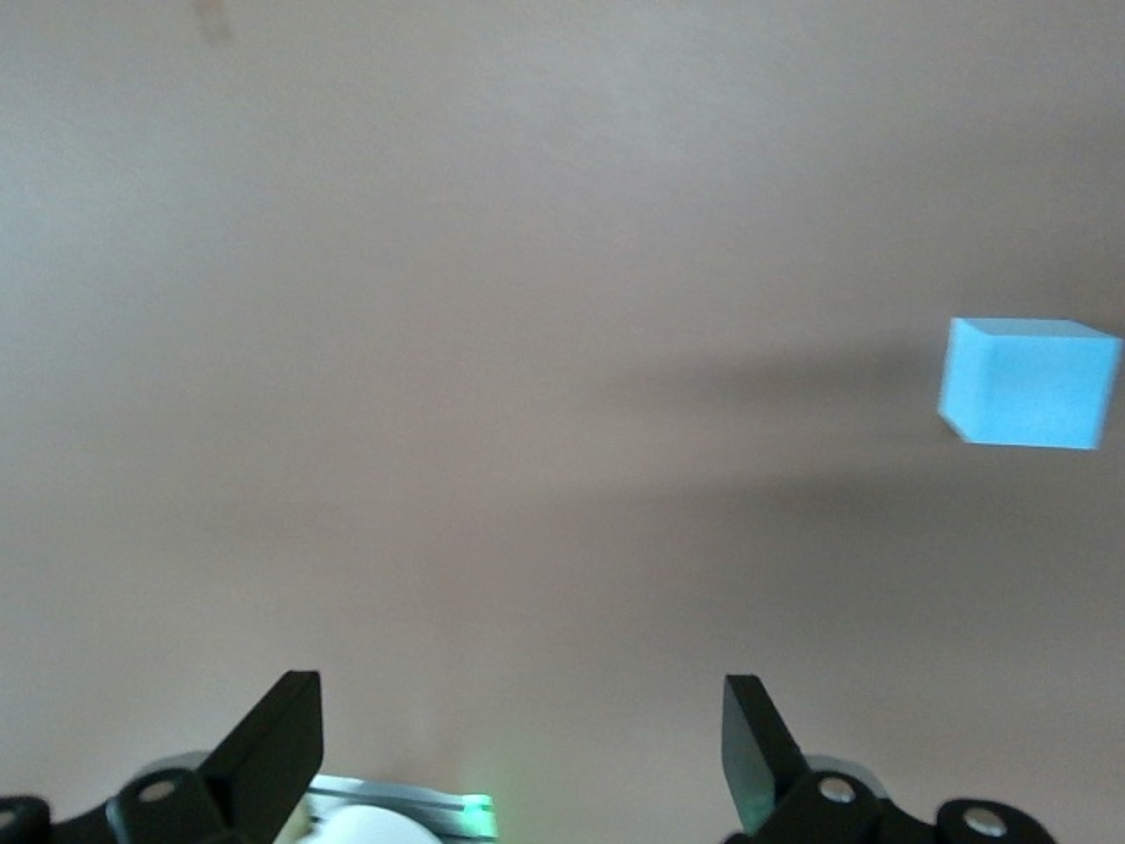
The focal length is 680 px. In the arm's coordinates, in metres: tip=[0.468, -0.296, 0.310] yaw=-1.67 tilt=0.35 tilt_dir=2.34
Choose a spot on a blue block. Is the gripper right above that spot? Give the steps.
Blue block: pixel (1032, 380)
Spot straight below the gripper: (661, 361)
Gap right in the image ≈ 0.202 m
Gap up in the image ≈ 0.011 m (measured parallel to the ground, though from here the point appears below the landing spot)
Image right, in the arm's axes = (cos(yaw), sin(yaw)) = (cos(-1.67), sin(-1.67)) = (-0.099, -0.995)
Image up, in the arm's axes = (-sin(yaw), cos(yaw)) = (0.995, -0.099)
Move = gap right * image right + gap up * image up = 0.202 * (-0.099, -0.995) + 0.011 * (0.995, -0.099) = (-0.009, -0.202) m
Goal = tip + move = (0.468, -0.296) + (-0.009, -0.202) = (0.459, -0.498) m
Distance to move = sqrt((-0.009)^2 + (-0.202)^2) = 0.202 m
Lined up (within 0.02 m)? 0.202 >= 0.02, so no
